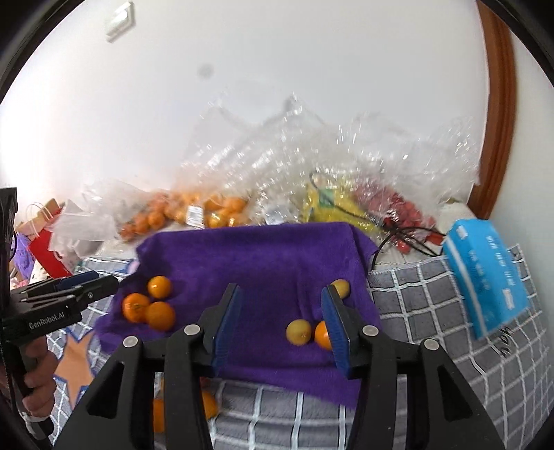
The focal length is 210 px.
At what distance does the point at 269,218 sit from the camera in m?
0.335

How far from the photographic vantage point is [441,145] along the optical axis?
0.310 m

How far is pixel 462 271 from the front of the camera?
0.201 meters

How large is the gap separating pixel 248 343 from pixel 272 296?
0.226ft

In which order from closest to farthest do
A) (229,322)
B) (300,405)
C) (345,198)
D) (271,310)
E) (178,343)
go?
1. (178,343)
2. (229,322)
3. (300,405)
4. (271,310)
5. (345,198)

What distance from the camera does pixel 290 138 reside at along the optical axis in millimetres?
320

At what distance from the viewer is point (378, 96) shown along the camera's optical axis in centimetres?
28.9

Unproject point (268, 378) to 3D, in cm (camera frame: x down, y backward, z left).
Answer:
(13.3, -16.6, 1.1)

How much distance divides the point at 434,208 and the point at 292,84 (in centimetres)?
32.8

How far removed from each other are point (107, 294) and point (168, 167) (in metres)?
0.359

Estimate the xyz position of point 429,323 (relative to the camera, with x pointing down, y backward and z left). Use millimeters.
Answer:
(105, -194, -179)

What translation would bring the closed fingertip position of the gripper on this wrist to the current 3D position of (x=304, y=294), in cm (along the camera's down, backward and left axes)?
(3.6, -12.7, -2.8)

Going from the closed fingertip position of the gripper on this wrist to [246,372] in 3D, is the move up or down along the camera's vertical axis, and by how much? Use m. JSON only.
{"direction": "down", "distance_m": 0.091}

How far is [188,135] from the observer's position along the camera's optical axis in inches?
14.57

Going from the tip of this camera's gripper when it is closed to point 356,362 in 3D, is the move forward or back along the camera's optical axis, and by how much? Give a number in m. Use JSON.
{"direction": "back", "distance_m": 0.066}

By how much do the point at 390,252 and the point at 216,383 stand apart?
290mm

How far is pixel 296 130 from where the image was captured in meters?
0.320

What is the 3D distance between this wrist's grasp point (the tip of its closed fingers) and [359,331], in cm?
6.2

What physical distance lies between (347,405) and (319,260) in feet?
0.630

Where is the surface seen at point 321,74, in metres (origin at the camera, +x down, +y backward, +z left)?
(-0.272, -0.280, -0.068)

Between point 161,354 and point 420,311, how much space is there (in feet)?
0.876

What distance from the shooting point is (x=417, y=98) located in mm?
273

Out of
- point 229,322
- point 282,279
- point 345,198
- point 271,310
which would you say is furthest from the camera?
point 345,198

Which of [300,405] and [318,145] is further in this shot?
[318,145]

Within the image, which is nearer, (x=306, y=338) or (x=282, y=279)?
(x=306, y=338)

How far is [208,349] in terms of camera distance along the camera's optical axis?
0.220 ft

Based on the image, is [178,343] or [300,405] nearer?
[178,343]
